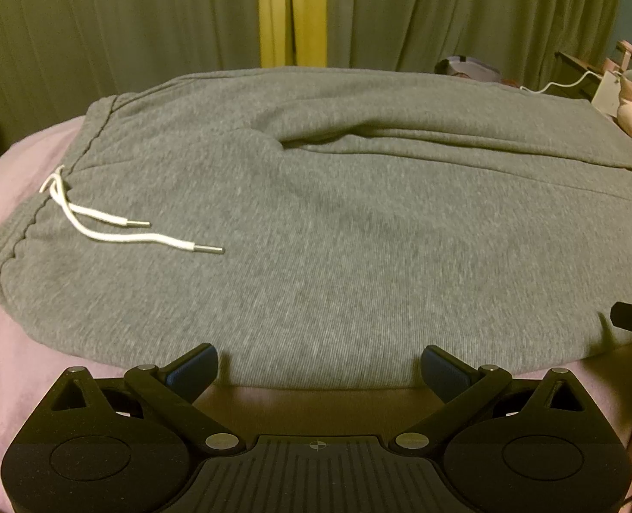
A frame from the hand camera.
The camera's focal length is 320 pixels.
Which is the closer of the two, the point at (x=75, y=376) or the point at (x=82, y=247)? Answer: The point at (x=75, y=376)
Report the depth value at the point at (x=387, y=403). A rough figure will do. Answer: 6 inches
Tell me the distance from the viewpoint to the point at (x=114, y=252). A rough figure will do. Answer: 8 inches
